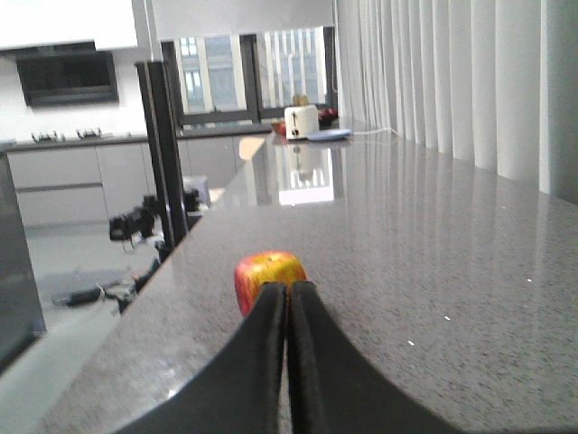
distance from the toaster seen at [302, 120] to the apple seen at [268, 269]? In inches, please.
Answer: approx. 74.9 inches
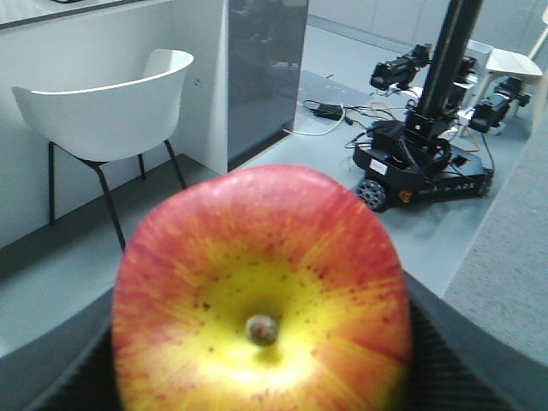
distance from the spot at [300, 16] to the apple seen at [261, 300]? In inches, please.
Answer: approx. 86.3 inches
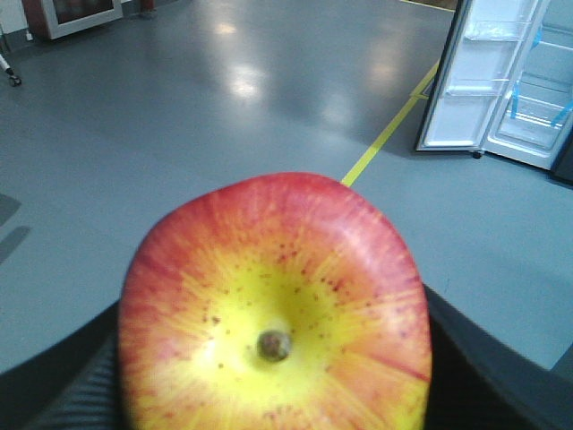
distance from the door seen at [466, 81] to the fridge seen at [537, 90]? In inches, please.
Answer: approx. 27.0 inches
